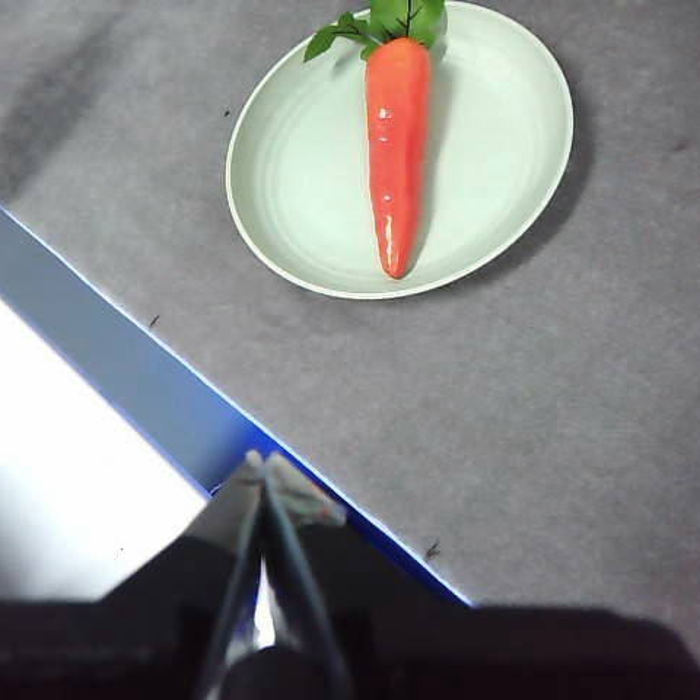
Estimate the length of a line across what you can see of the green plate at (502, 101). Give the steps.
Actual size ≈ 19.8 cm
Edges: (230, 201), (571, 111)
Size in pixels = √((571 - 230)² + (201 - 111)²) = 353 px
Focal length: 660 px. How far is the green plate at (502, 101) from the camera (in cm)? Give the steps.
Distance from the camera = focal length · actual size / size in pixels = 660 · 19.8 / 353 = 37.0 cm
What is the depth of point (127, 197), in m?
0.463
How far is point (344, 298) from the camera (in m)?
0.385
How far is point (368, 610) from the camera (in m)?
0.062
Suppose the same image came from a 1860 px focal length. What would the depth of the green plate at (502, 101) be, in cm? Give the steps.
Distance from the camera = focal length · actual size / size in pixels = 1860 · 19.8 / 353 = 104.3 cm
